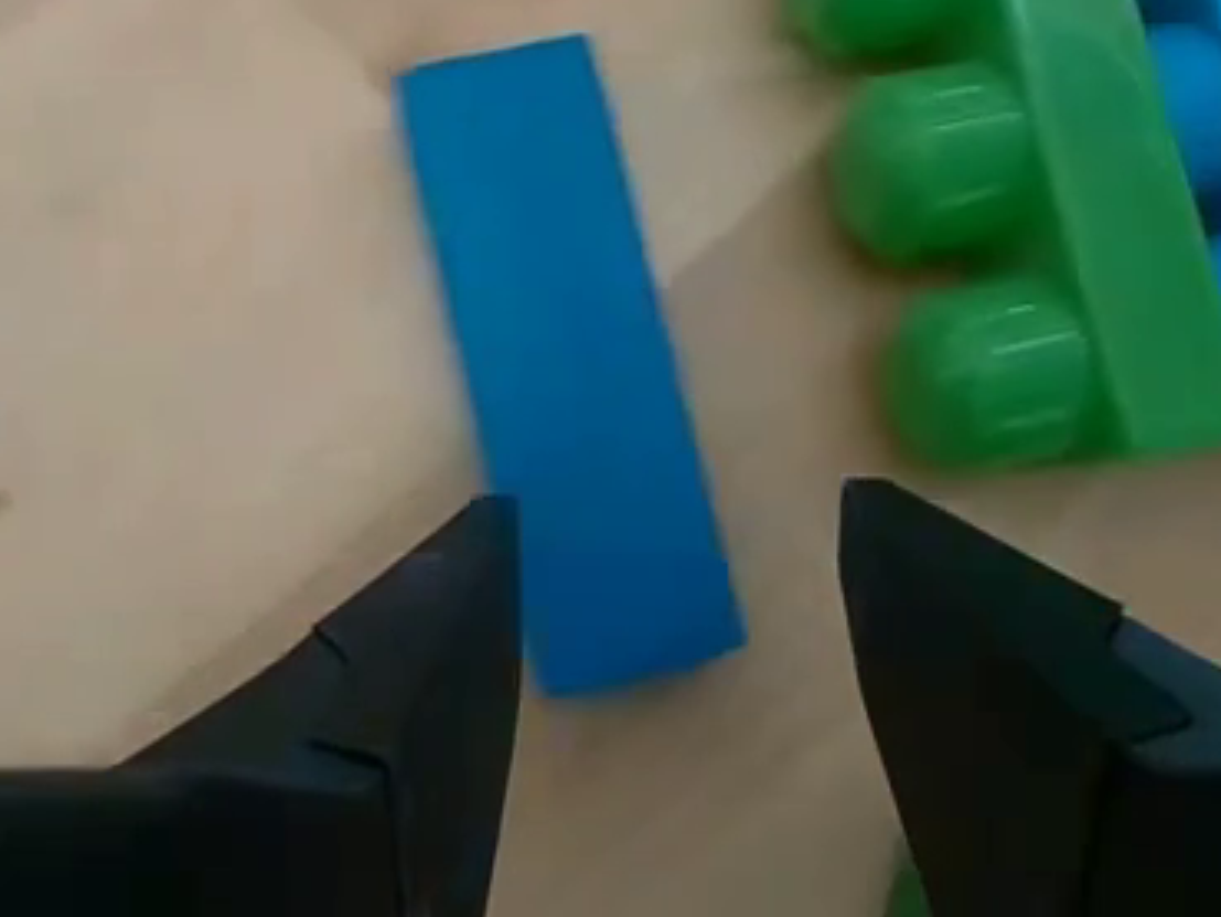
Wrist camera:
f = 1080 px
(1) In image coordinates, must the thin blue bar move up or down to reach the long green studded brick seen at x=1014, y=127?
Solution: up
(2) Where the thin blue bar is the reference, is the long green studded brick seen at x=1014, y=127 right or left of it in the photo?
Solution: right
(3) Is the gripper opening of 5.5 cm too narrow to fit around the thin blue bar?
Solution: nope
